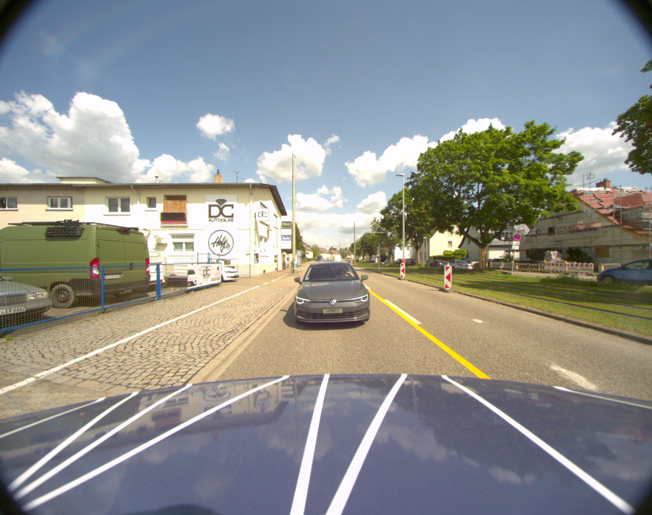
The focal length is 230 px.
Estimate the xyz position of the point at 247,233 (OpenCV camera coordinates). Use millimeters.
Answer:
(-6231, -2069, 17909)

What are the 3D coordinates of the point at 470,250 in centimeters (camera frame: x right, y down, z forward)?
(2931, -192, 4675)

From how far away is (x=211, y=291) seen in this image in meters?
11.1

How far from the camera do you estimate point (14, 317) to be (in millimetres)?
4757

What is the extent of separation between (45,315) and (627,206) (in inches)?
1659

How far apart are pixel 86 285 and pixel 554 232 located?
4289 cm

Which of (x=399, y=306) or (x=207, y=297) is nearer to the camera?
(x=399, y=306)

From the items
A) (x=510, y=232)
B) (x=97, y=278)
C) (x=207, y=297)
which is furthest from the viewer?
(x=510, y=232)

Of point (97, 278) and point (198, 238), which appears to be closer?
point (97, 278)

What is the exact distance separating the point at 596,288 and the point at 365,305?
14503 millimetres

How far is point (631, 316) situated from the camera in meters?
6.45

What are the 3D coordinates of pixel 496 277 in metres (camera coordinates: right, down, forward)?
(13.49, 1.43, 18.21)

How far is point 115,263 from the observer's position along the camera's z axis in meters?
7.34

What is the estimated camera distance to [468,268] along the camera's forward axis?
1056 inches

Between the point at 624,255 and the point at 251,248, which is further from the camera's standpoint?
the point at 624,255

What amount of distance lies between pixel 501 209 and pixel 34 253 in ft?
90.0

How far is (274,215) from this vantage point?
25304 millimetres

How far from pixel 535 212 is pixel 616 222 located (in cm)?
819

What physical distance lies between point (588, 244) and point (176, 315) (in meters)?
38.8

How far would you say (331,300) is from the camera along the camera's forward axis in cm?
486

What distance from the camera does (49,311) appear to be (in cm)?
485

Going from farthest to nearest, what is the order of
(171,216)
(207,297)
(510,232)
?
(510,232)
(171,216)
(207,297)

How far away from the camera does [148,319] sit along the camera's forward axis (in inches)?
242
